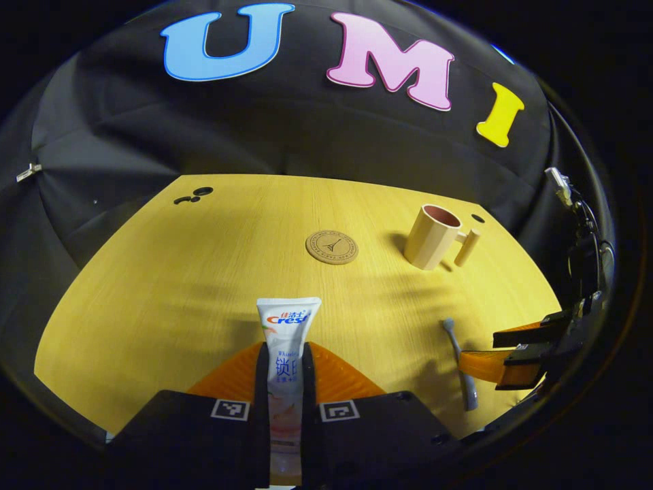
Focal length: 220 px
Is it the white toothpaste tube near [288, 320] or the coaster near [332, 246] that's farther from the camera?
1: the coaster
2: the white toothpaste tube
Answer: 1: the coaster
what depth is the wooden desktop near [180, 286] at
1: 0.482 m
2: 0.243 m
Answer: 2: 0.243 m
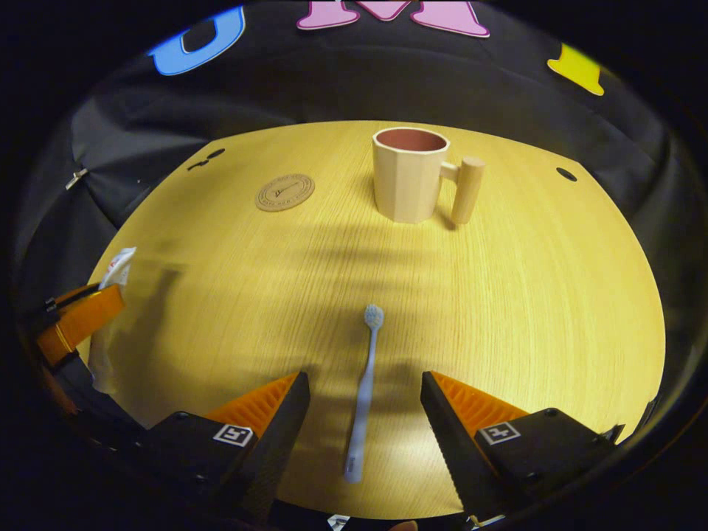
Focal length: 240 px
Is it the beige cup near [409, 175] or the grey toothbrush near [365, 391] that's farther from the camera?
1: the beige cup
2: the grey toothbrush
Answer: 1: the beige cup
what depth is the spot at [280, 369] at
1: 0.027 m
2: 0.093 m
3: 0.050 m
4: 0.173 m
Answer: 4: 0.173 m
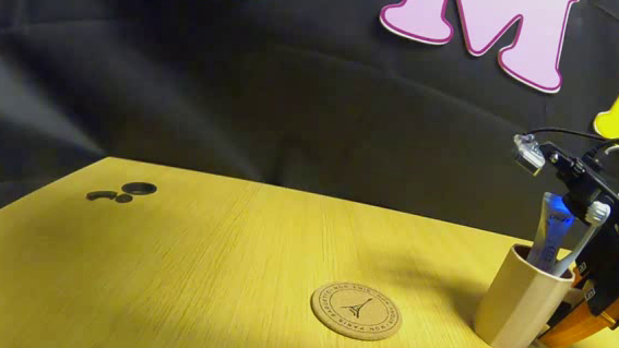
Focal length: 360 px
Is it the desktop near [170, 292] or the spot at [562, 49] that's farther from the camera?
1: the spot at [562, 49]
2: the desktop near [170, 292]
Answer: 1: the spot at [562, 49]
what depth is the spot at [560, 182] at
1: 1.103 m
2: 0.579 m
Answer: 2: 0.579 m
